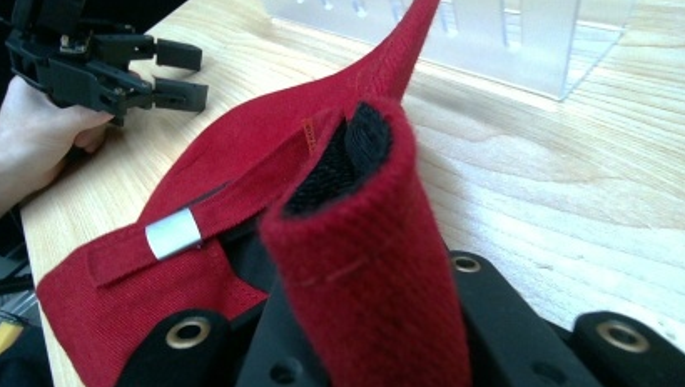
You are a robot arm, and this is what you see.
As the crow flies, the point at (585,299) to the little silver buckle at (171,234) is 201 mm.
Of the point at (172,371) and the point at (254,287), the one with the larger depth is the point at (254,287).
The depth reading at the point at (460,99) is 222 mm.
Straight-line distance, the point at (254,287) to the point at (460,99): 162 mm.
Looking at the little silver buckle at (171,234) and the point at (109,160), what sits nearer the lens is the little silver buckle at (171,234).
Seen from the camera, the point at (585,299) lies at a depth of 143 mm.
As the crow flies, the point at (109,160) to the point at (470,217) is 306 mm.
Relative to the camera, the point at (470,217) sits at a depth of 177 mm.
